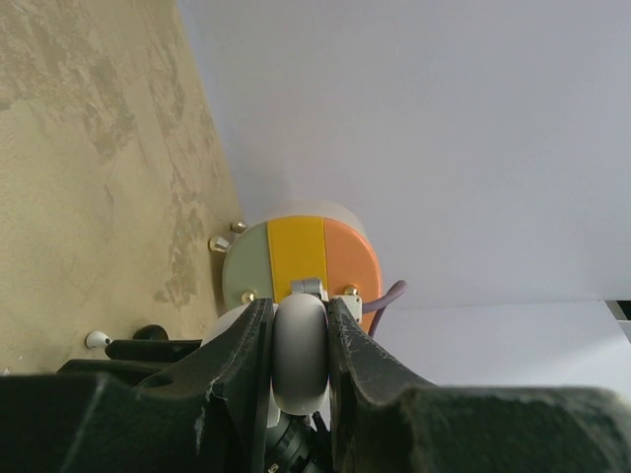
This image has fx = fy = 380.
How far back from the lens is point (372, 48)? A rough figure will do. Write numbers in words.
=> fifty-eight centimetres
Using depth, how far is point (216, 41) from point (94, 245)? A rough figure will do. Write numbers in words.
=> forty centimetres
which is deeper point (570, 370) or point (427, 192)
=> point (570, 370)
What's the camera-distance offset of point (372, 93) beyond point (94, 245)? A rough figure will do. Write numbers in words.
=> thirty-two centimetres
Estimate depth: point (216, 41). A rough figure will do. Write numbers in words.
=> fifty-seven centimetres
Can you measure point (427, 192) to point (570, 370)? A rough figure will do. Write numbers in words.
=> fifty-nine centimetres
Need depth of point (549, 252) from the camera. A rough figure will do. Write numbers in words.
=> ninety-two centimetres
